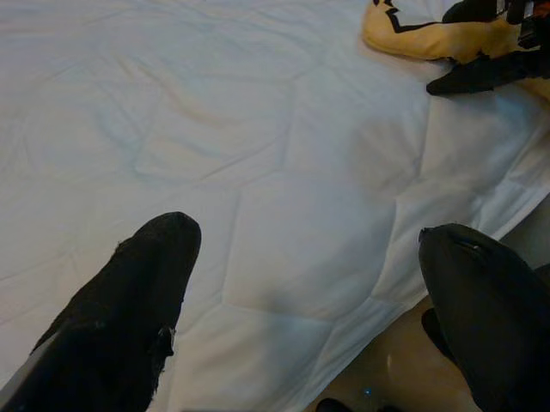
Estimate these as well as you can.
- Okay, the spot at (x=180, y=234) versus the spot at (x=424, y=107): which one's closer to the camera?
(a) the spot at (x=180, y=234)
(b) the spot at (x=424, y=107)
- a
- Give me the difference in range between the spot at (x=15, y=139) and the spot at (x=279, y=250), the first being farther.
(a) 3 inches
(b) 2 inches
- b
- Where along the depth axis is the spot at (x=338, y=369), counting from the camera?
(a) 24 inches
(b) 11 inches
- b
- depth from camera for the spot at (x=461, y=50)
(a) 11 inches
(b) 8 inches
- a
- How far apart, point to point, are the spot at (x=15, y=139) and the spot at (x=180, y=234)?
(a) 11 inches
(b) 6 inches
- a
